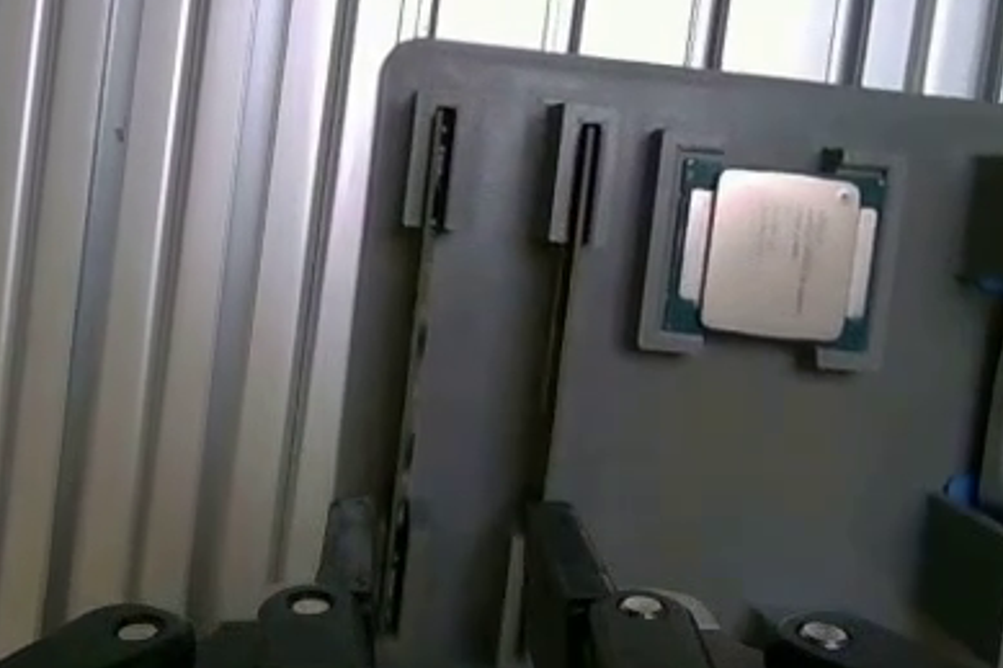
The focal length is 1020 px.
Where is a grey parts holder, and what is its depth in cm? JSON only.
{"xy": [741, 473], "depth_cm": 27.5}
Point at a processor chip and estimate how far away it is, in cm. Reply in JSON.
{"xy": [779, 254], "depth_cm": 26.0}
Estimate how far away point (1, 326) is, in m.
0.282
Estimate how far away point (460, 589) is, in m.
0.277
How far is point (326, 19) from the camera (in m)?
0.279
